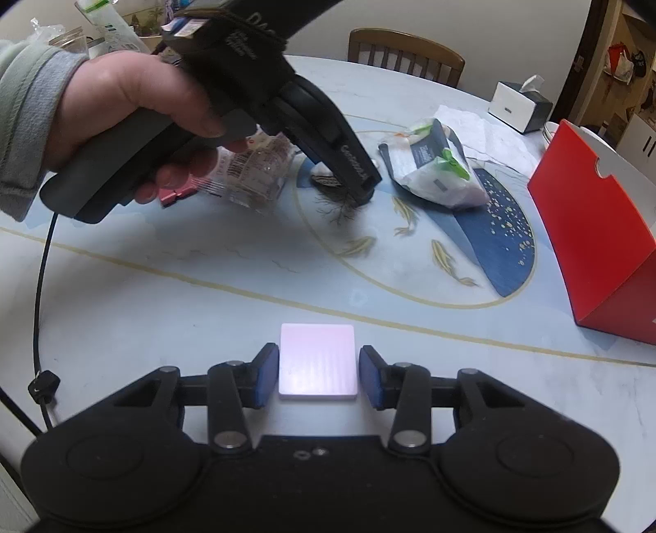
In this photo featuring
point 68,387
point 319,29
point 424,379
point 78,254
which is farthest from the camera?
point 319,29

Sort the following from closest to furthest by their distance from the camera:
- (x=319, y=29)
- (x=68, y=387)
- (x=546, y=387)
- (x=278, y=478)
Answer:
1. (x=278, y=478)
2. (x=68, y=387)
3. (x=546, y=387)
4. (x=319, y=29)

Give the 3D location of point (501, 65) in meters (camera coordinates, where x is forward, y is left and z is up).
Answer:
(0.850, -0.732, 0.875)

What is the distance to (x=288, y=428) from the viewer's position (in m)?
0.148

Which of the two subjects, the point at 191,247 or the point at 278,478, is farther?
the point at 191,247

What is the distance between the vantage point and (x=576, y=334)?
0.194 meters

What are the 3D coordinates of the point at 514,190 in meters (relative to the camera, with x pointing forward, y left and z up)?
(0.306, -0.234, 0.109)

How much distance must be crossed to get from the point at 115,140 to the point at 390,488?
16.9cm

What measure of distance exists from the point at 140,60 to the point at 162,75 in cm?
1.6

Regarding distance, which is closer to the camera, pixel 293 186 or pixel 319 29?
pixel 293 186

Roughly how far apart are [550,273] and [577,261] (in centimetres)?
3.2

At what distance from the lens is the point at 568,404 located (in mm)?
158

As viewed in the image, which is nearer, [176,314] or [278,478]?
[278,478]

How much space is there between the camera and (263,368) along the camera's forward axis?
11.4 centimetres

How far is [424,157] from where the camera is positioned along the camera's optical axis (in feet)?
0.828

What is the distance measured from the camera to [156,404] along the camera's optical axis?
68 millimetres

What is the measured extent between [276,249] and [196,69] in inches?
5.36

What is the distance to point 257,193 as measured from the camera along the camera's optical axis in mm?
226

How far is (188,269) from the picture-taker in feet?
0.657

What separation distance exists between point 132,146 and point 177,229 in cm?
10.6

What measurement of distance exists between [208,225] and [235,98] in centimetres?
12.2

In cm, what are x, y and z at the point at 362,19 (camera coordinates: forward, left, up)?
(85.9, -15.9, 101.4)

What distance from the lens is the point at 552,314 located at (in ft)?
0.671
